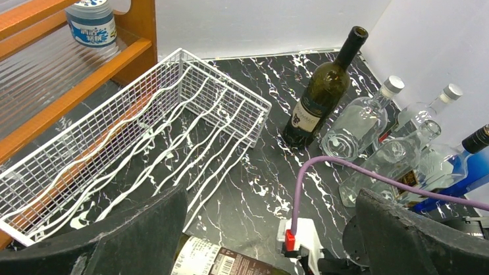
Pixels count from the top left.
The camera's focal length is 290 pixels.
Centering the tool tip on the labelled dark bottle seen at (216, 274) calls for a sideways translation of 73 millimetres to the left.
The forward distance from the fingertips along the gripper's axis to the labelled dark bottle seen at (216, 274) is 35 millimetres.
